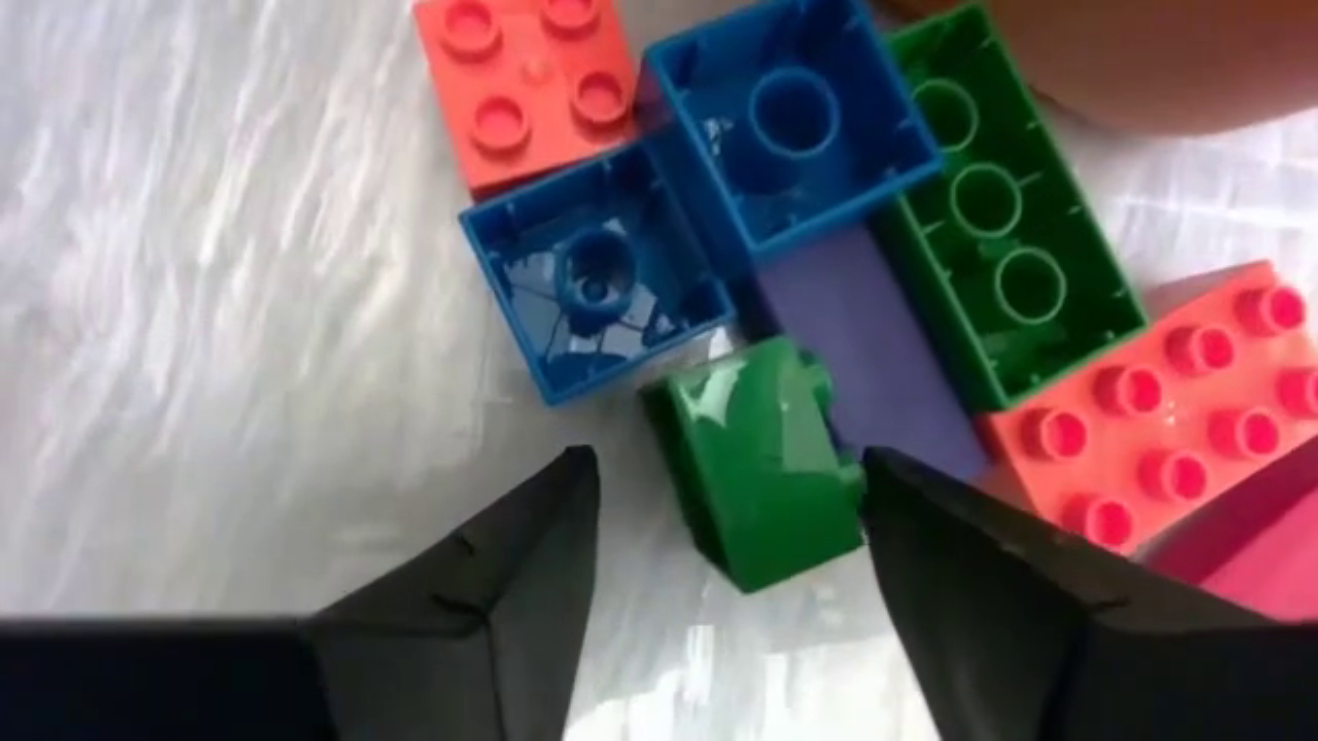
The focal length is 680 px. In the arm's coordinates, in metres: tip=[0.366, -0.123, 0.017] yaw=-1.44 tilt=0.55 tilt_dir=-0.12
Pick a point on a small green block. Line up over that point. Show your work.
Small green block: at (758, 470)
Spot straight below the gripper: (722, 485)
Offset right in the picture: about 0.002 m
Offset up in the picture: about 0.002 m
Picture right, in the arm's axes = (cos(yaw), sin(yaw)) = (cos(-1.44), sin(-1.44)) = (0.130, -0.991)
Picture up, in the arm's axes = (-sin(yaw), cos(yaw)) = (0.991, 0.130)
Move = offset right * picture right + offset up * picture up = 0.002 * (0.130, -0.991) + 0.002 * (0.991, 0.130) = (0.002, -0.002) m
New position = tip + move = (0.366, -0.123) + (0.002, -0.002) = (0.368, -0.125) m
Length of the move = sqrt(0.002^2 + (-0.002)^2) = 0.003 m
Lined up already (within 0.02 m)? 0.003 < 0.02, so yes
